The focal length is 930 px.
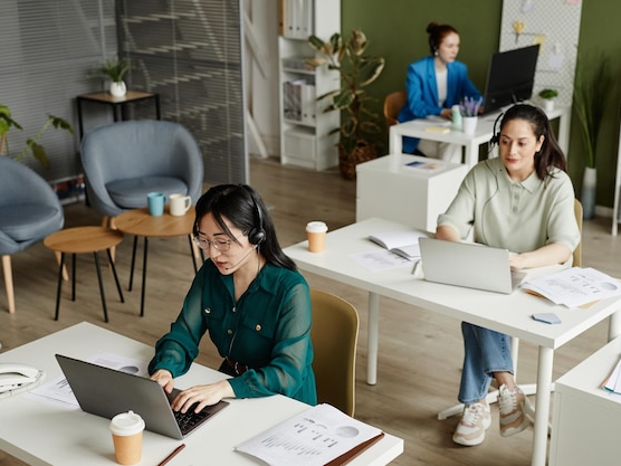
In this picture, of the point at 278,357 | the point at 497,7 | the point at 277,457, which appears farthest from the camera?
the point at 497,7

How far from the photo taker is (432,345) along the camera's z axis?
4.35m

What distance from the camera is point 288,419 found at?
229 cm

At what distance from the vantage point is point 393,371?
4097 millimetres

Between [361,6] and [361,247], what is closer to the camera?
[361,247]

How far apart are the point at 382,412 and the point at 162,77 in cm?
388

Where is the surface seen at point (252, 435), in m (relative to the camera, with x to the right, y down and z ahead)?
(-0.14, 0.48, 2.22)

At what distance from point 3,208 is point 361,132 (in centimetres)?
326

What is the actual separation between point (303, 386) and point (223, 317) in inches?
11.7

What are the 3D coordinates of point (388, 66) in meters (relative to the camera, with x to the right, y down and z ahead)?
(0.60, -1.29, 7.23)

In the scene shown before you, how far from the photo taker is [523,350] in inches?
167

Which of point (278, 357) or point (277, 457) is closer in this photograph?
point (277, 457)

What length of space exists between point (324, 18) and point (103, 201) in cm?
270

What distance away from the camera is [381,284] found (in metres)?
3.20

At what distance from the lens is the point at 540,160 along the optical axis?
341 centimetres

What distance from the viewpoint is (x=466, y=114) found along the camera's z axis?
5.70 m

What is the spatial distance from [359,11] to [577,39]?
6.04ft

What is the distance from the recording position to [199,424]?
2.26 meters

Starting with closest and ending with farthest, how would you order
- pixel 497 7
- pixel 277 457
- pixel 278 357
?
pixel 277 457, pixel 278 357, pixel 497 7

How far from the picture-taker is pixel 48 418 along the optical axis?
2.33 meters

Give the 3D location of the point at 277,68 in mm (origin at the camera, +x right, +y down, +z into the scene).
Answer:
(-281, -1401, 7962)

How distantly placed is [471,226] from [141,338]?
5.82 ft
